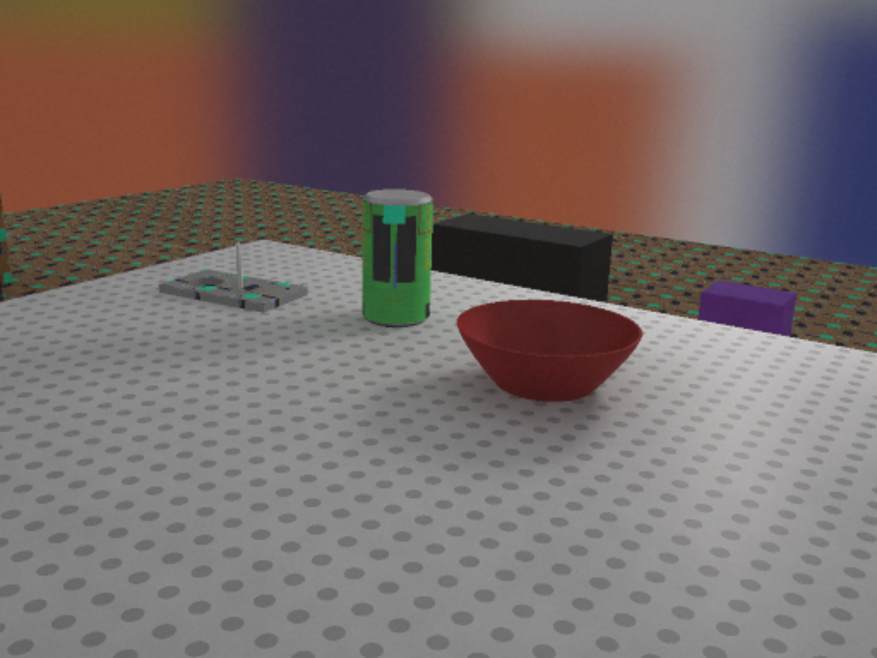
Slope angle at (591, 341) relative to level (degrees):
54
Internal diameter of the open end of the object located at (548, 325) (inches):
5.6
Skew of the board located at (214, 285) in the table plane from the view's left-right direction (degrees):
27
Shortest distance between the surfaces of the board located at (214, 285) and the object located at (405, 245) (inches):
3.4
